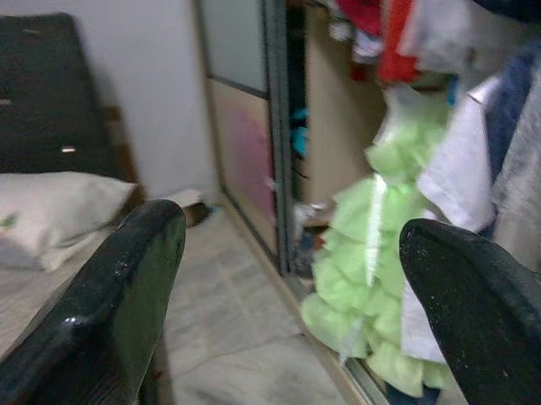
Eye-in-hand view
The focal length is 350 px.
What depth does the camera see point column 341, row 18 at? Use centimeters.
About 76.6 centimeters
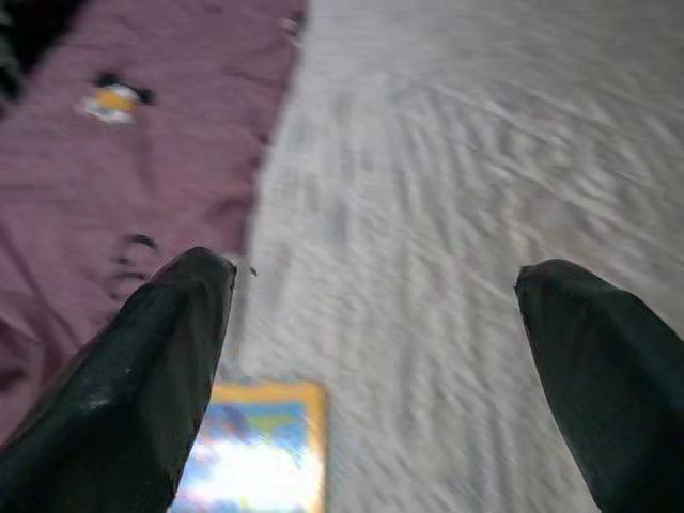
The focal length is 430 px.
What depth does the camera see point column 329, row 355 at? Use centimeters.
About 42.3 centimeters
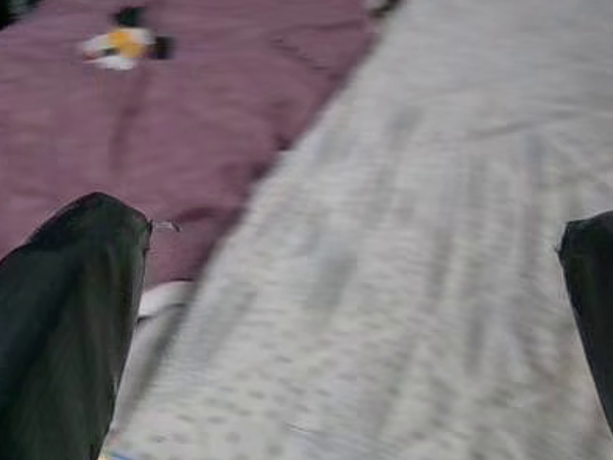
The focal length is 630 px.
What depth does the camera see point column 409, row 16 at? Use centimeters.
About 89.5 centimeters
